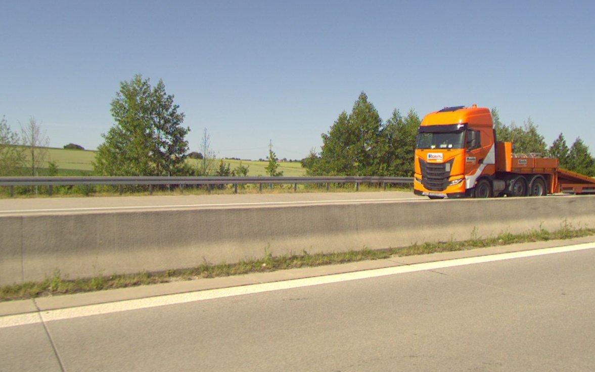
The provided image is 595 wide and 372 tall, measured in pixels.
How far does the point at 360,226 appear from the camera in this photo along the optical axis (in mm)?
8391

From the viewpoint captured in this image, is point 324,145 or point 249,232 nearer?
point 249,232

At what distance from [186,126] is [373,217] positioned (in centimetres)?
1892

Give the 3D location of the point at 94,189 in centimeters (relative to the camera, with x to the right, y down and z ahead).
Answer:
(-808, 15, 1925)

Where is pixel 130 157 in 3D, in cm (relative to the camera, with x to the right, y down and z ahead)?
(-838, -135, 2425)

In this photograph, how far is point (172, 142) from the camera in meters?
25.0

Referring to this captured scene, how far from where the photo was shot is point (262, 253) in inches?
276

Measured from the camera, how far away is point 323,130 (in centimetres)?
3444

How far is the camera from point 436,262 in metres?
7.53

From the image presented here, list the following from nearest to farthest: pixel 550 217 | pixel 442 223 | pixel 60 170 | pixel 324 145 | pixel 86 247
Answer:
1. pixel 86 247
2. pixel 442 223
3. pixel 550 217
4. pixel 60 170
5. pixel 324 145

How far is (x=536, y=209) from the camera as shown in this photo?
1135 cm

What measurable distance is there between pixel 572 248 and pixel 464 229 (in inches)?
68.5

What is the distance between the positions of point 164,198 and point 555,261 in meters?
13.0

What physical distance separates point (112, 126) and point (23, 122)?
4.17 meters

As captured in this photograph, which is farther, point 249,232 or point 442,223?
point 442,223

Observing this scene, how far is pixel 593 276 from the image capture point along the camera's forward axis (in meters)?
7.03

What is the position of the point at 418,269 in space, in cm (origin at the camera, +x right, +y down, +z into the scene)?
(164, 108, 707)

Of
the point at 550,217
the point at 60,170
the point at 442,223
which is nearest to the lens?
the point at 442,223

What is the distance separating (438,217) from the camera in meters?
9.48

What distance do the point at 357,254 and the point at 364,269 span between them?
39.5 inches

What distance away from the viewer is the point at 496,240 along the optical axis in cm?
974

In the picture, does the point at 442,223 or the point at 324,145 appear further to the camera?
the point at 324,145

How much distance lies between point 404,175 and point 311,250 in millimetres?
22443
